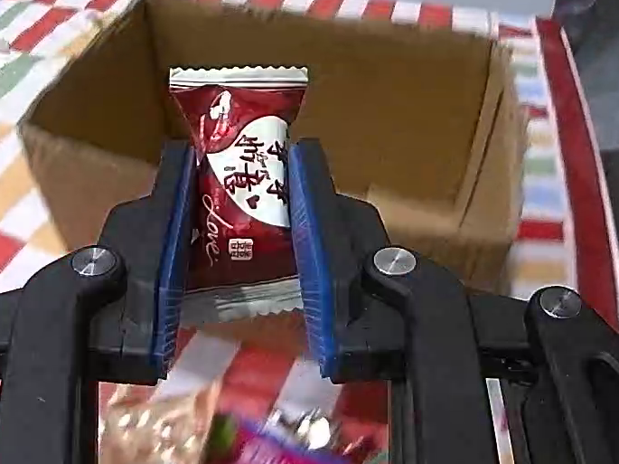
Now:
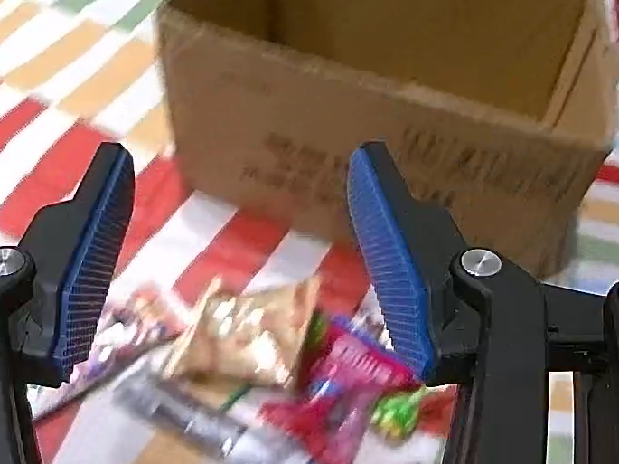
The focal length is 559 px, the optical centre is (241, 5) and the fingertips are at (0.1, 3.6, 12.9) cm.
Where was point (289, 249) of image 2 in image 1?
[196, 351]
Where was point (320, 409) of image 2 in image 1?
out of view
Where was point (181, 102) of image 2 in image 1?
[60, 214]
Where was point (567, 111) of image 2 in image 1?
[479, 189]
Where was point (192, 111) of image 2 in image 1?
[70, 225]
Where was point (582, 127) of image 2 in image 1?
[492, 214]
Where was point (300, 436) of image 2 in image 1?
out of view
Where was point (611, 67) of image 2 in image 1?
[518, 131]
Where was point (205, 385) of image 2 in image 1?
out of view
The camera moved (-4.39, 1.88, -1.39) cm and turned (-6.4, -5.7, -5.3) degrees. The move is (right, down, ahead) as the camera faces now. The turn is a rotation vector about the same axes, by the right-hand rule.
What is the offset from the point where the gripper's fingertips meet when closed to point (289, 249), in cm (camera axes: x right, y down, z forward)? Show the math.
Same point in image 1: (196, 351)
Lens distortion: too large to triangulate
Estimated depth ~ 32.4 cm
Right of the camera ~ 3.0 cm
Down from the camera ~ 15.2 cm
Offset = (right, down, depth) - fingertips = (3.0, 15.2, 32.4) - (0.1, 3.6, 12.9) = (2.9, 11.6, 19.5) cm
Between the fingers? no
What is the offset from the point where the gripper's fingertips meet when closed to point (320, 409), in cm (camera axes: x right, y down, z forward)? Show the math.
Same point in image 1: out of view, so can't triangulate
Estimated depth ~ 21.6 cm
Right of the camera ~ 3.8 cm
Down from the camera ~ 19.5 cm
Offset = (right, down, depth) - fingertips = (3.8, 19.5, 21.6) - (0.1, 3.6, 12.9) = (3.7, 15.9, 8.7) cm
Between the fingers? no
